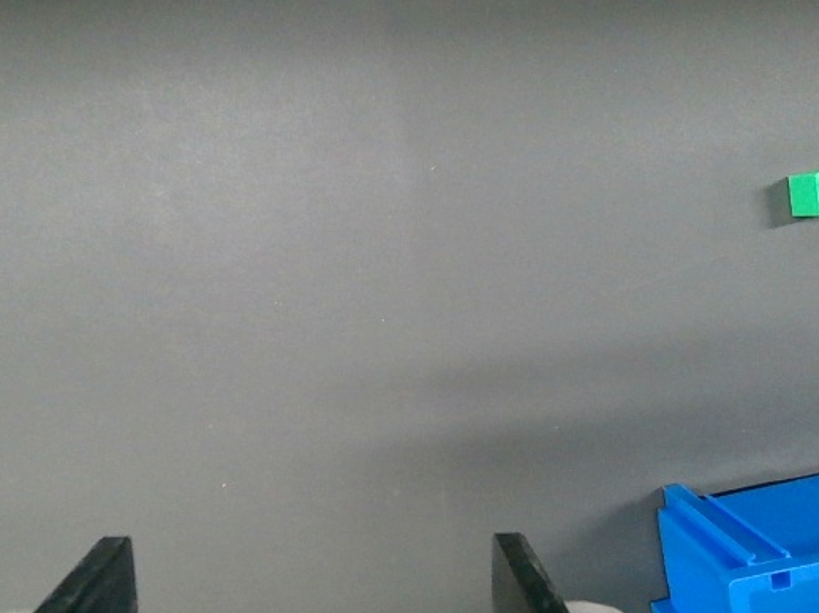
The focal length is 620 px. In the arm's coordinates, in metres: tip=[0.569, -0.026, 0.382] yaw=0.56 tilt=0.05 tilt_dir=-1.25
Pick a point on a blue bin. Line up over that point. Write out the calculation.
Blue bin: pixel (758, 558)
Where the gripper would land: (348, 355)
Gap right in the picture ~ 0.299 m
Gap up in the picture ~ -0.137 m
Picture right, in the arm's axes = (cos(yaw), sin(yaw)) = (cos(0.56), sin(0.56)) = (0.847, 0.531)
Picture up, in the arm's axes = (-sin(yaw), cos(yaw)) = (-0.531, 0.847)
Move = gap right * picture right + gap up * picture up = 0.299 * (0.847, 0.531) + (-0.137) * (-0.531, 0.847) = (0.326, 0.043) m
New position = tip + move = (0.569, -0.026) + (0.326, 0.043) = (0.895, 0.017) m
Length of the move = sqrt(0.326**2 + 0.043**2) = 0.329 m
Lined up before the move (within 0.02 m)? 0.329 >= 0.02, so no
